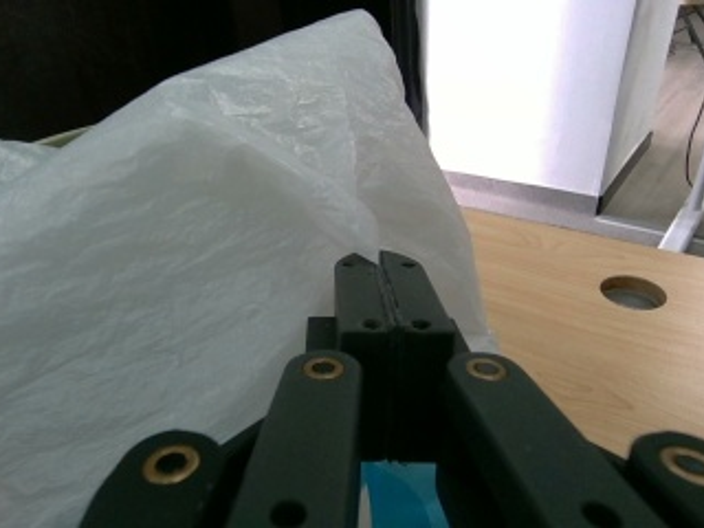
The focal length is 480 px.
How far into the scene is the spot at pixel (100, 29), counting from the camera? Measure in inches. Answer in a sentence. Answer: That's 44.1 inches.
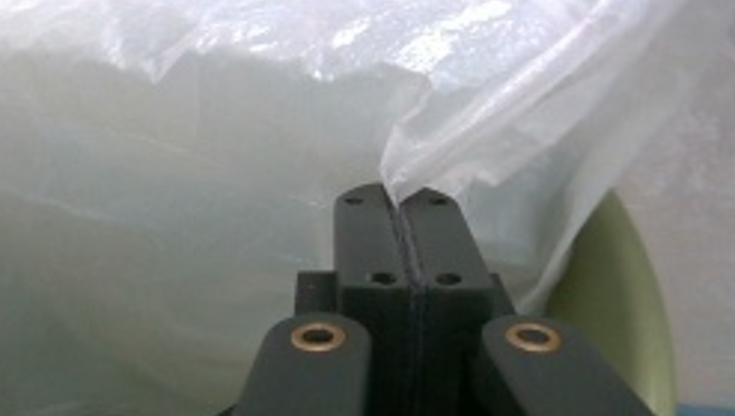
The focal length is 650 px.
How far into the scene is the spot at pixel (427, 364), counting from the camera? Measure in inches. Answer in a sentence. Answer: That's 3.4 inches.
